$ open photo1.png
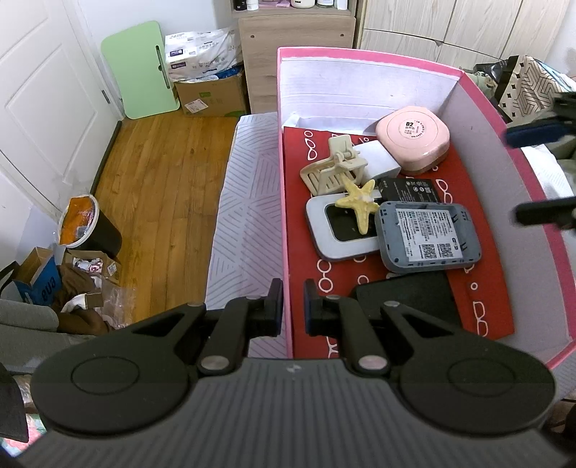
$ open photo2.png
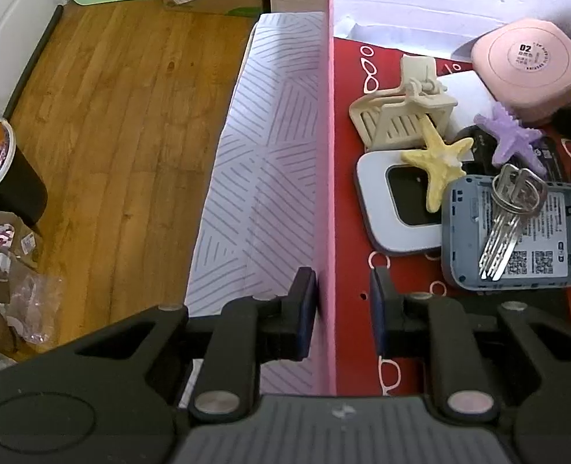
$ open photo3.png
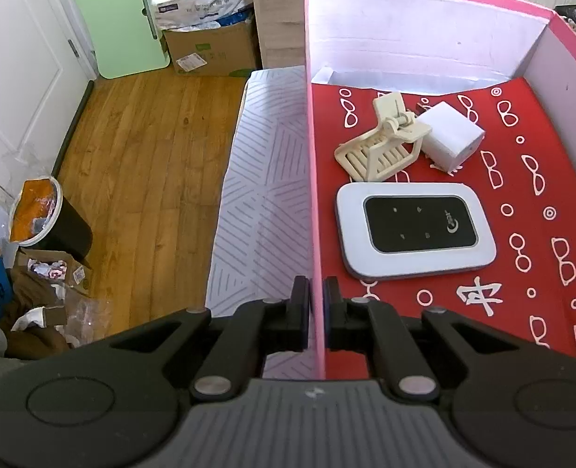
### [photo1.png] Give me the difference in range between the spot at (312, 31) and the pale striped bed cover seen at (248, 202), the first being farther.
58.5cm

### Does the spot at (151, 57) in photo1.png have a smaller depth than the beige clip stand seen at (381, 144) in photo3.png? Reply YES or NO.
NO

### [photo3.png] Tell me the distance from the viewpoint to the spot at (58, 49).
104.4cm

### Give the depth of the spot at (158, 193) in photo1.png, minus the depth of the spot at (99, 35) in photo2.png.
-17.7cm

